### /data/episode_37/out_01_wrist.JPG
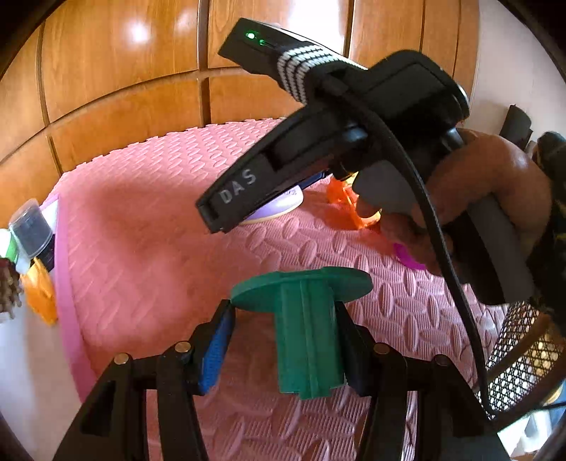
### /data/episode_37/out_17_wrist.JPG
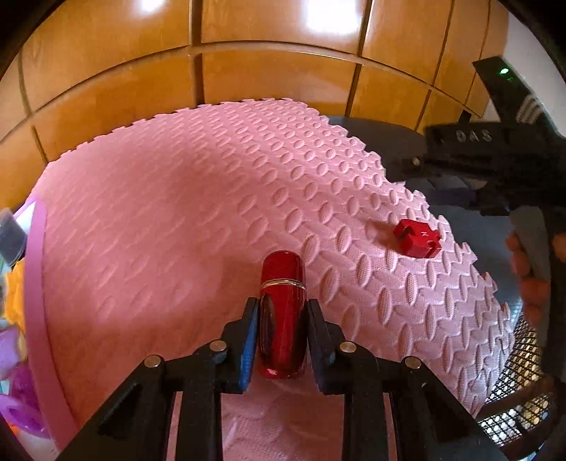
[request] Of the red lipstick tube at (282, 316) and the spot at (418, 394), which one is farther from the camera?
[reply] the red lipstick tube at (282, 316)
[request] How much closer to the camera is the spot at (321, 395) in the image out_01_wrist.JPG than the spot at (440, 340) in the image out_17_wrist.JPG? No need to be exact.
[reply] 0.05 m
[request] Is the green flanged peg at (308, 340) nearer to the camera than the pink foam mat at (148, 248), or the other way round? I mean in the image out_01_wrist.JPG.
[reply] the green flanged peg
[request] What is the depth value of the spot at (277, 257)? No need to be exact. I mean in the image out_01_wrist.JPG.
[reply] about 0.16 m
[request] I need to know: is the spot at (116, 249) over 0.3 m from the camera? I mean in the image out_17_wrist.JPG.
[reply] no
